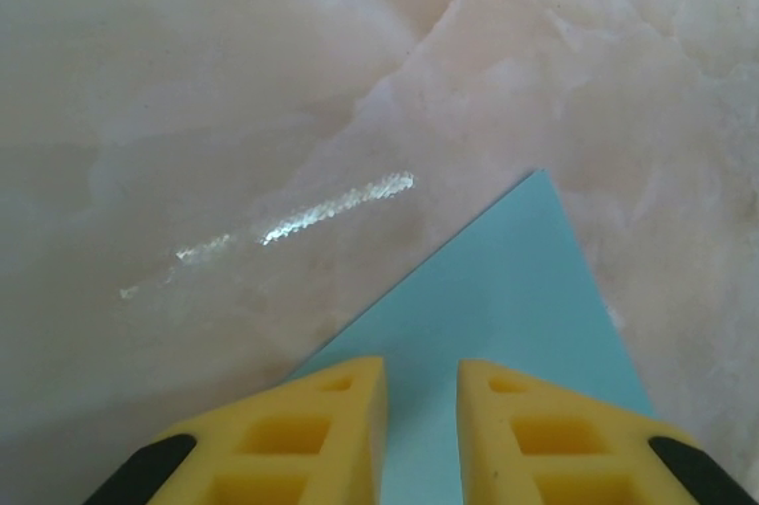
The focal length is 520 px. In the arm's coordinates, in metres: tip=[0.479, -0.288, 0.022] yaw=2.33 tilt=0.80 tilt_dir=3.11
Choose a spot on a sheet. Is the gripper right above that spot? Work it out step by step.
Sheet: pixel (511, 296)
Going straight down, the gripper lands at: (402, 375)
Error right in the image ~ 0.028 m
Error up in the image ~ 0.013 m
Image right, in the arm's axes = (cos(yaw), sin(yaw)) = (cos(2.33), sin(2.33)) = (-0.688, 0.725)
Image up, in the arm's axes = (-sin(yaw), cos(yaw)) = (-0.725, -0.688)
Move = error right * image right + error up * image up = 0.028 * (-0.688, 0.725) + 0.013 * (-0.725, -0.688) = (-0.029, 0.011) m
New position = tip + move = (0.479, -0.288) + (-0.029, 0.011) = (0.450, -0.277) m
Length of the move = sqrt((-0.029)**2 + 0.011**2) = 0.031 m
Lined up (within 0.02 m)? 0.031 >= 0.02, so no
